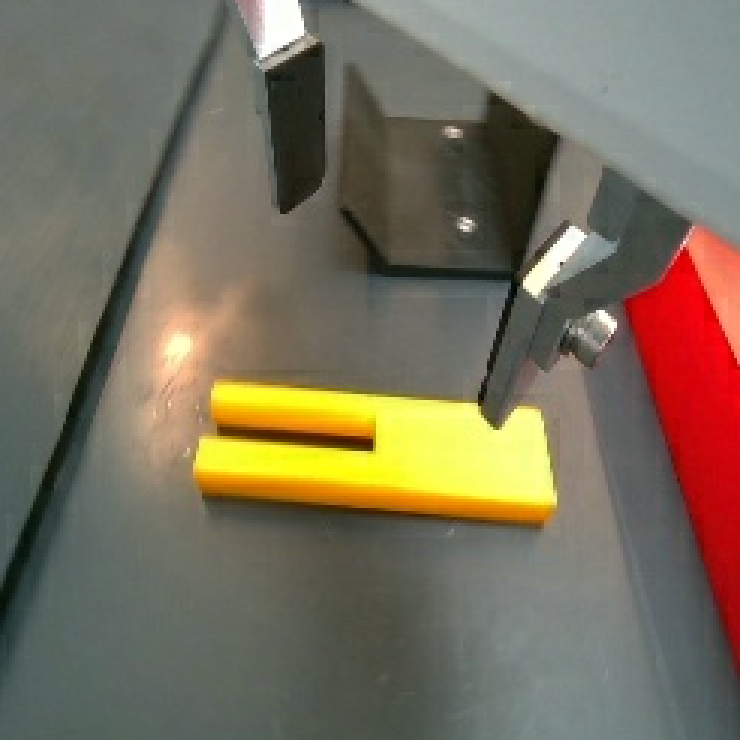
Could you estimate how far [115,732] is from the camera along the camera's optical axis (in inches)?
6.25

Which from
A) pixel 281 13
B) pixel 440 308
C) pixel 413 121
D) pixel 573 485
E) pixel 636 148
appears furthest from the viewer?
pixel 413 121

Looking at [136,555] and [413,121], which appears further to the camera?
[413,121]

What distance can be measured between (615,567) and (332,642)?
0.389ft

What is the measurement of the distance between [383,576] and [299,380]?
84 millimetres

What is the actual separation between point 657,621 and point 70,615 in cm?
22.8

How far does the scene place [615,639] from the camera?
18.2 cm

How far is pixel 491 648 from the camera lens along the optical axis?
17.8 cm

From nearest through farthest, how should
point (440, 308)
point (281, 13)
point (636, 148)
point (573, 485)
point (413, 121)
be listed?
point (636, 148), point (281, 13), point (573, 485), point (440, 308), point (413, 121)

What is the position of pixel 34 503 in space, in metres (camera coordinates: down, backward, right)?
(0.041, -0.188, -0.138)

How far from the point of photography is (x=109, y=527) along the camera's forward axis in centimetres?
19.3

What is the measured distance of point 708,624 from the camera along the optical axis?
18.7cm

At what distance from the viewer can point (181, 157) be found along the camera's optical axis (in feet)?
1.050

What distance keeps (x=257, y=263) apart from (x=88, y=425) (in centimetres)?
11.0

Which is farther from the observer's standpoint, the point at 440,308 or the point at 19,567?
the point at 440,308

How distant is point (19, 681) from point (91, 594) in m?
0.029

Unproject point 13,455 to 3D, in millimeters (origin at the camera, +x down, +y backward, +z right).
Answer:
(26, -186, -145)

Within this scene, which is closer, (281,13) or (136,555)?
(281,13)

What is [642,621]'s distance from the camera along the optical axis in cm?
18.6

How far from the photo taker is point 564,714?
0.169 m

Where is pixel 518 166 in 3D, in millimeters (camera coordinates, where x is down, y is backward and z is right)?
(-84, -261, 82)

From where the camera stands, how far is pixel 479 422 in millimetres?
209

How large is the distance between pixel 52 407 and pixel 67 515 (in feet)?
0.121
